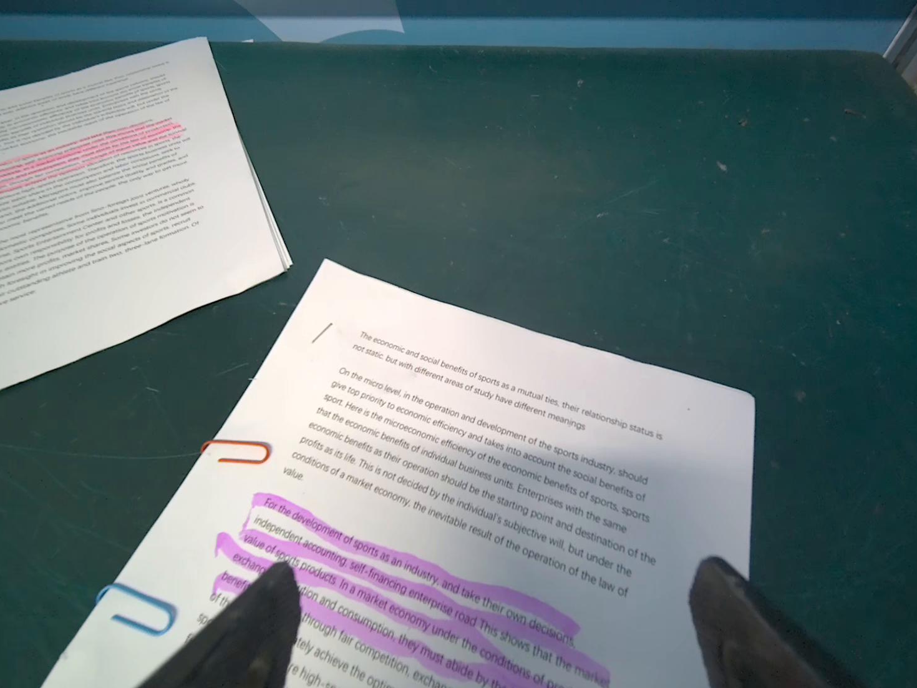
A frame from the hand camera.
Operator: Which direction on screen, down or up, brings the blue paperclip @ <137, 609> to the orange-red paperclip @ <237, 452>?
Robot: up
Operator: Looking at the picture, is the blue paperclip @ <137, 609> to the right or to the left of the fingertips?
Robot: left
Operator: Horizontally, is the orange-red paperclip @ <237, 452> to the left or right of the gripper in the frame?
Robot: left
